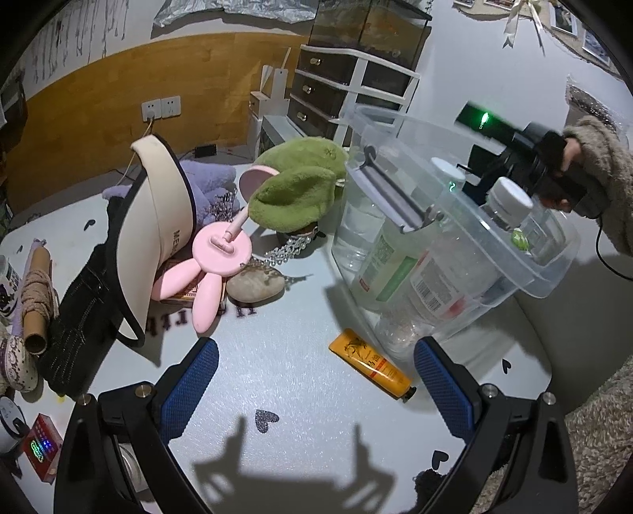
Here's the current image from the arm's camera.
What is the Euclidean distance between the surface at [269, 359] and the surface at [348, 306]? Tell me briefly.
I get 4.7 in.
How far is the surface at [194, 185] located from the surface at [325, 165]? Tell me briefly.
Roughly 7.0 in in a straight line.
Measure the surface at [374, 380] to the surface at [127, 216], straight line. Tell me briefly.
I'd say 11.6 in.
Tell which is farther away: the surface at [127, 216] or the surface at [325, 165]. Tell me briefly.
The more distant is the surface at [325, 165].
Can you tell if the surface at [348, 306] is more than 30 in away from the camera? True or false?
False
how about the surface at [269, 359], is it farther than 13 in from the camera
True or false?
False
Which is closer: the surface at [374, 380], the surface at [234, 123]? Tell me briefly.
The surface at [374, 380] sits closer.
